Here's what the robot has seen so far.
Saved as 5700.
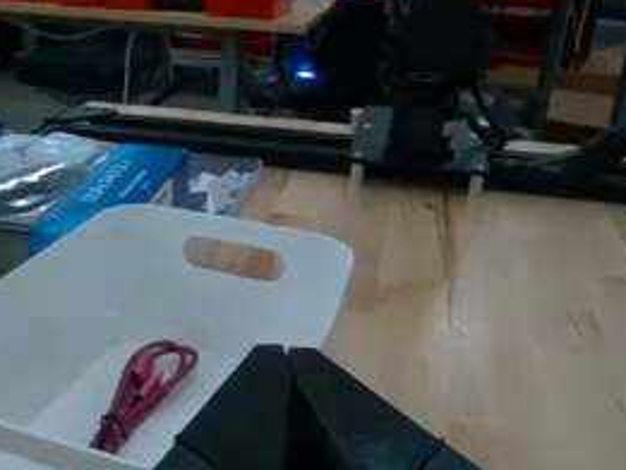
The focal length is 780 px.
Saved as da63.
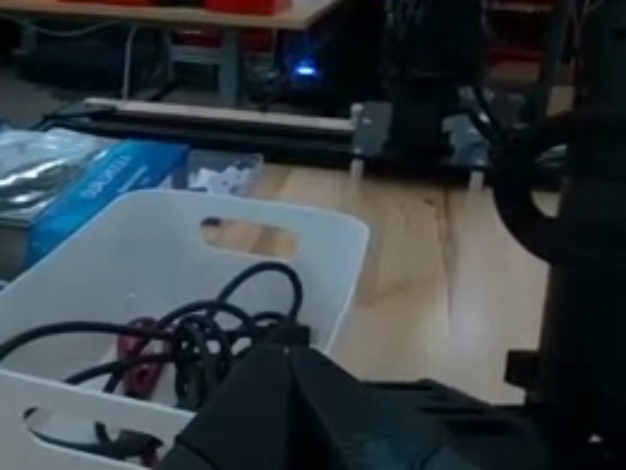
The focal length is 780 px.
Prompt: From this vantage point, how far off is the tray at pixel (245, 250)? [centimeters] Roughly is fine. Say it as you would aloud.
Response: forty-four centimetres

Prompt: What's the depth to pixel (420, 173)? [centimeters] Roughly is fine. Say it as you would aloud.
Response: seventy-five centimetres

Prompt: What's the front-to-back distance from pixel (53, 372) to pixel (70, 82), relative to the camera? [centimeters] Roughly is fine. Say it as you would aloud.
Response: three hundred seven centimetres

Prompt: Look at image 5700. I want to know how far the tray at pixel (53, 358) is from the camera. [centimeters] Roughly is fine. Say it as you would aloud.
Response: thirty-seven centimetres

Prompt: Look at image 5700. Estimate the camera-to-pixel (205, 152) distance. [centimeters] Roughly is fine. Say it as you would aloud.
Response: seventy-eight centimetres

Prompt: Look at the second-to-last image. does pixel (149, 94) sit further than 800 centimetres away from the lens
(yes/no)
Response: no

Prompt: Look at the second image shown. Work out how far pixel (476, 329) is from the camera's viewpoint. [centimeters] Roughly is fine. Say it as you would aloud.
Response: forty-nine centimetres

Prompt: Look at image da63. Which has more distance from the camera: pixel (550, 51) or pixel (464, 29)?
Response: pixel (550, 51)

